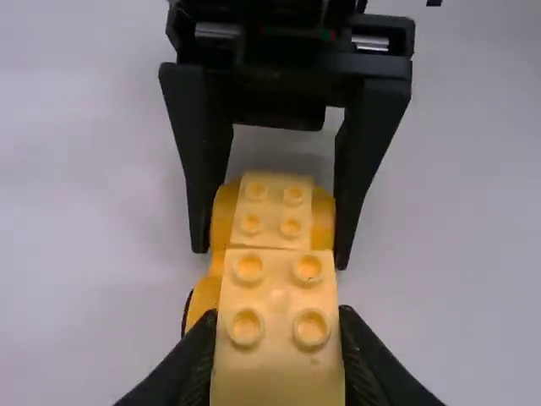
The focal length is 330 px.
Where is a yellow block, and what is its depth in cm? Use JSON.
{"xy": [276, 353], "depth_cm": 7.9}
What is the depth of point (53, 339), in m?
0.143
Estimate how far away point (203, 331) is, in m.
0.076
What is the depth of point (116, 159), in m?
0.200
